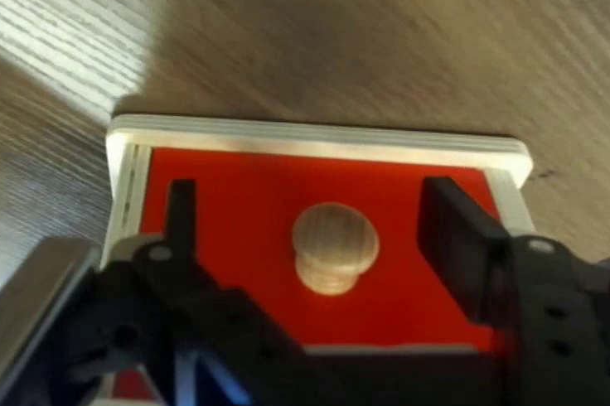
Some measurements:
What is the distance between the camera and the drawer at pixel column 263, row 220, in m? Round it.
0.20 m

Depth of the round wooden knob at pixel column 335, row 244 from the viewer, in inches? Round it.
7 in

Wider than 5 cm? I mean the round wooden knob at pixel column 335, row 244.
no

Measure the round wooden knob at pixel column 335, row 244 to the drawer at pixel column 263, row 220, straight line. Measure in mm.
31 mm

